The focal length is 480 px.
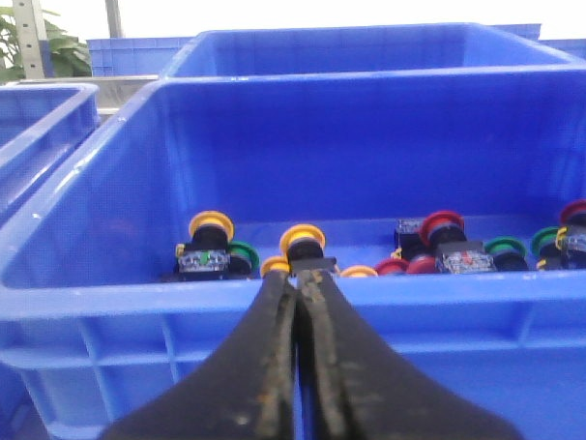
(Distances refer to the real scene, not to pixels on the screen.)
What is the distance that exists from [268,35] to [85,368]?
60.3cm

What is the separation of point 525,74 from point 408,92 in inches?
4.16

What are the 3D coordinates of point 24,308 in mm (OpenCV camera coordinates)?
(-91, 30, 165)

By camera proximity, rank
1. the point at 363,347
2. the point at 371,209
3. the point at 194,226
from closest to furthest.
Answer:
the point at 363,347, the point at 194,226, the point at 371,209

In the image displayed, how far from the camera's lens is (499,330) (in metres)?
0.181

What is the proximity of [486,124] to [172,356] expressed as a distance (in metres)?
0.373

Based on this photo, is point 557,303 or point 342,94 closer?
point 557,303

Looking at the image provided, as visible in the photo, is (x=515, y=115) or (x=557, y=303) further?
(x=515, y=115)

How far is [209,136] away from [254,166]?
5.2 centimetres

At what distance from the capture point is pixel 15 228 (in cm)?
21.3

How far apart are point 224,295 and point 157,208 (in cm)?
25.9

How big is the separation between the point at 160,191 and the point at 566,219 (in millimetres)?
350

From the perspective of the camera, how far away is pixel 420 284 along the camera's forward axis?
169 mm

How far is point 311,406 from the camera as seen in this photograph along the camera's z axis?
89 millimetres

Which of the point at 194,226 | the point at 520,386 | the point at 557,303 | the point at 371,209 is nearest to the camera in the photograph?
the point at 557,303

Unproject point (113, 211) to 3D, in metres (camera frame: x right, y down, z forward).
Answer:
(-0.116, -0.006, 0.311)

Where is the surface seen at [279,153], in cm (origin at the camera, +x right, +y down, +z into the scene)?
(-1.3, -6.5, 45.8)

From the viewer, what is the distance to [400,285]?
169mm

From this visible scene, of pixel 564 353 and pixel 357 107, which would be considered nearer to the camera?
pixel 564 353

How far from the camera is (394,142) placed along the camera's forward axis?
45.1cm

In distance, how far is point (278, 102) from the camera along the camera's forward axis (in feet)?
1.414

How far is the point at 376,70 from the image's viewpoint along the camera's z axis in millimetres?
710

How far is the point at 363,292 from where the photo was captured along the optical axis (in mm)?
167
